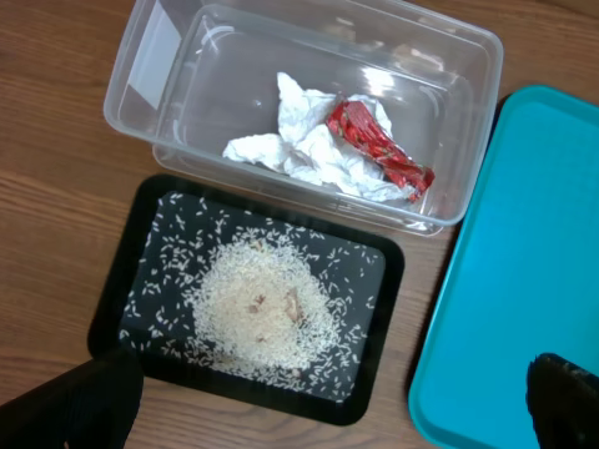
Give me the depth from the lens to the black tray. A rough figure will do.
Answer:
About 17 in from the camera.
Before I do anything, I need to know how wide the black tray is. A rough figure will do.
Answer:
About 8 in across.
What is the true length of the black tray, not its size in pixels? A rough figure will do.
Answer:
I'd guess 11 in.
